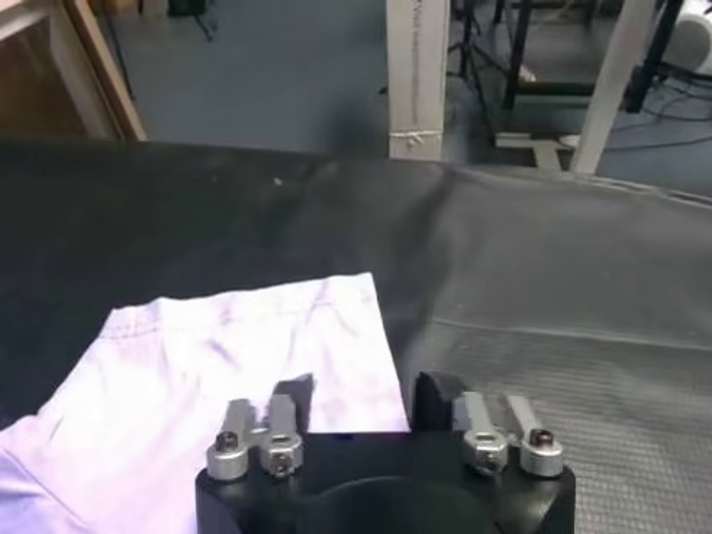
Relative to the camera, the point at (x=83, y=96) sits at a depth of 1033 mm.
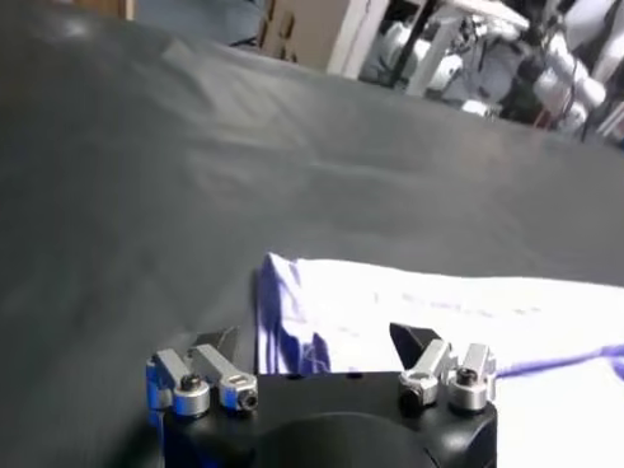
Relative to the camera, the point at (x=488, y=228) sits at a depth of 440 mm.
